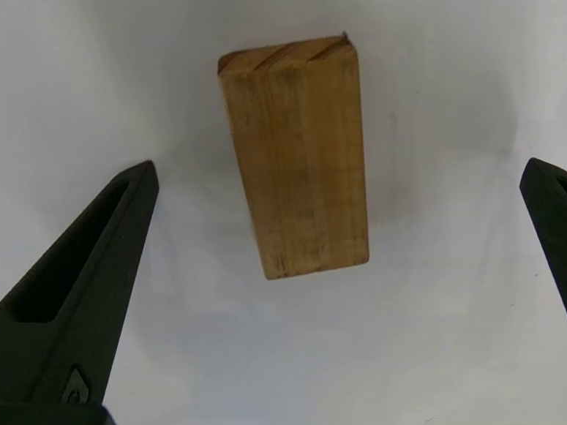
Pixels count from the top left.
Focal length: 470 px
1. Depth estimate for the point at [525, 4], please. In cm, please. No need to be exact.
15 cm
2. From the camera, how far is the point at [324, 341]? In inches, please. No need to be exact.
9 in
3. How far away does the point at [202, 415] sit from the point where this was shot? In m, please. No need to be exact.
0.26 m
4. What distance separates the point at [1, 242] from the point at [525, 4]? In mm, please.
207 mm
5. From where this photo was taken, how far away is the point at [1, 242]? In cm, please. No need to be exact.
18 cm
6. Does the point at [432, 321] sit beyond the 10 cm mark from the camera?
Yes
